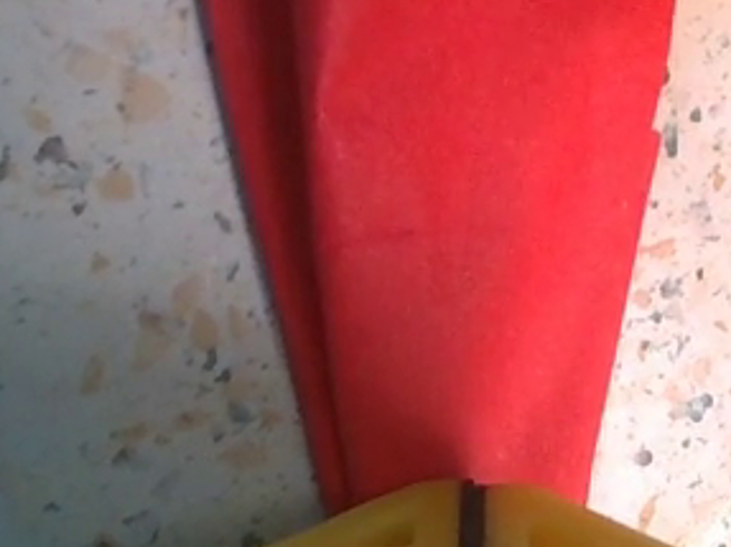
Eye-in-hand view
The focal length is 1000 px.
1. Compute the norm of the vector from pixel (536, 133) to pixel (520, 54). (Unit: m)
0.007 m
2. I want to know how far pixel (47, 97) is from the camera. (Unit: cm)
7.4 cm
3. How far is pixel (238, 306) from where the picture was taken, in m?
0.084 m
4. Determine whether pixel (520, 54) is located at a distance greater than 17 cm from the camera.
no
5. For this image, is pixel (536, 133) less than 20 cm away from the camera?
yes
